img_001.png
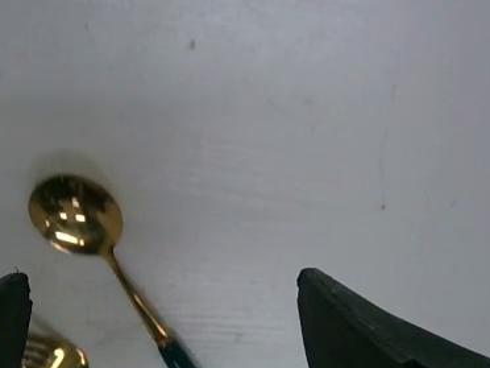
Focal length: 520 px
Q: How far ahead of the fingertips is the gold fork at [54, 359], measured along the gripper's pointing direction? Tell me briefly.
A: 0.033 m or so.
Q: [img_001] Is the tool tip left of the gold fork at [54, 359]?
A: No
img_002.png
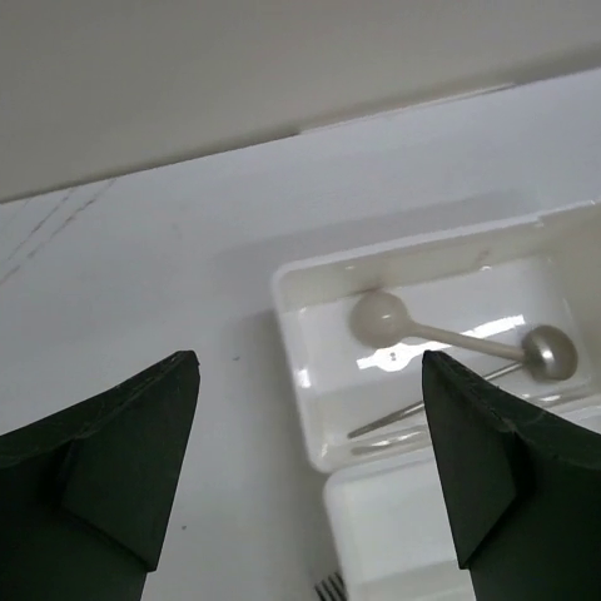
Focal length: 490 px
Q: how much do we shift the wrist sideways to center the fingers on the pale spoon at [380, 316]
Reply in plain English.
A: Roughly 0.051 m to the right for the pale spoon at [380, 316].
